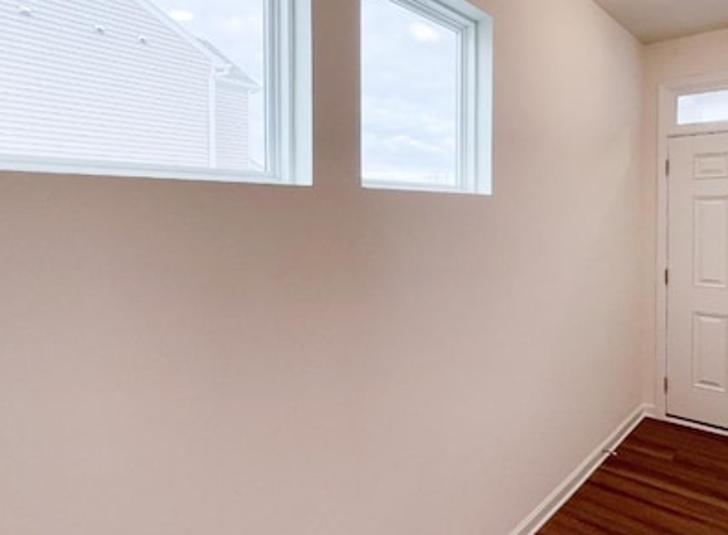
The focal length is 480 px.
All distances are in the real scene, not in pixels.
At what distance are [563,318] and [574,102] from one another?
1147 millimetres

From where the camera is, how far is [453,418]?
1853 millimetres

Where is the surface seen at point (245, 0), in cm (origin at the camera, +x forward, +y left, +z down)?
(127, 32, -72)

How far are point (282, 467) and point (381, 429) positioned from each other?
351mm

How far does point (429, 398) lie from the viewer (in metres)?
1.74

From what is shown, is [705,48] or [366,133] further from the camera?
[705,48]

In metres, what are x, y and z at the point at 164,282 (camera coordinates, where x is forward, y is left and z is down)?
(1.10, 0.41, 0.02)

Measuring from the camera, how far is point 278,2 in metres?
1.30

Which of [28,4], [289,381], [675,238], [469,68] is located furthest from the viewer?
[675,238]

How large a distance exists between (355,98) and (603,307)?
220cm

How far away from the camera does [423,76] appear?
1.75m

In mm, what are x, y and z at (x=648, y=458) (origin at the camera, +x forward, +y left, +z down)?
(2912, -1726, 1140)

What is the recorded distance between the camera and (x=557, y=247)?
2356 mm

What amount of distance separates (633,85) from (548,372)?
2.11m

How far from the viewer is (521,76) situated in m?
1.99

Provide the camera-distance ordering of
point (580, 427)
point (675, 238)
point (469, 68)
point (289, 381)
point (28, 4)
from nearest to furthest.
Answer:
1. point (28, 4)
2. point (289, 381)
3. point (469, 68)
4. point (580, 427)
5. point (675, 238)

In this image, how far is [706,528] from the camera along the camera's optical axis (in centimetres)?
225

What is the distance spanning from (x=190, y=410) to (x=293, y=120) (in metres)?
0.75

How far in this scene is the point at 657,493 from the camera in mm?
2554

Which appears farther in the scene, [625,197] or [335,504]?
[625,197]

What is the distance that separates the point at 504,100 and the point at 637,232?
191 cm

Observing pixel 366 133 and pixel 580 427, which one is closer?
pixel 366 133

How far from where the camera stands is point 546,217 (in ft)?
7.40
